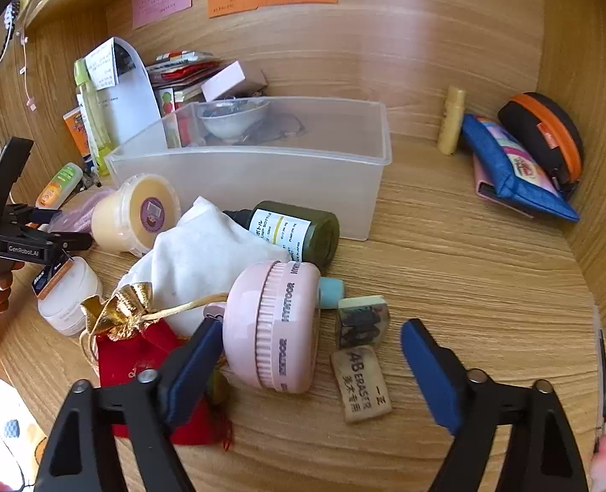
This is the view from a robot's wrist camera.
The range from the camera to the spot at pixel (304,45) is 12.0 in.
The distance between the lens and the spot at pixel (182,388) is 2.6 in.
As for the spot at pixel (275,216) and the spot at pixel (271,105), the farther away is the spot at pixel (271,105).
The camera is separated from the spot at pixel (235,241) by 5.8 in.
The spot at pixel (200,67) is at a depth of 11.6 in.
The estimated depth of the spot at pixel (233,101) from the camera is 11.4 in.
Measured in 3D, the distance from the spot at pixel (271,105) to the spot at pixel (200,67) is 5.7 in.
